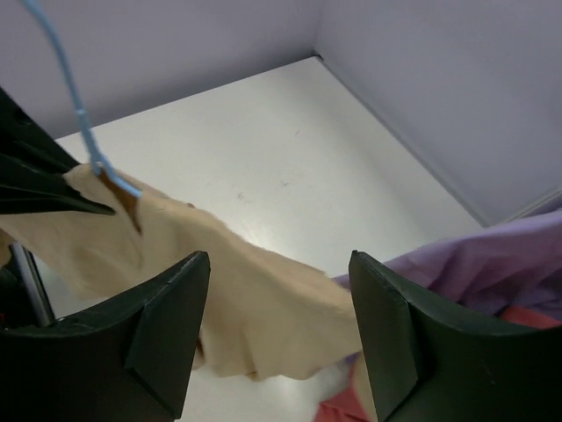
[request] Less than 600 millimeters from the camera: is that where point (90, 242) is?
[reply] Yes.
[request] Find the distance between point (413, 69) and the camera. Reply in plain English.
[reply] The estimated depth of point (413, 69) from the camera is 678 millimeters.
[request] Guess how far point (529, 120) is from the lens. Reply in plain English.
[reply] The camera's distance to point (529, 120) comes out to 543 millimeters.
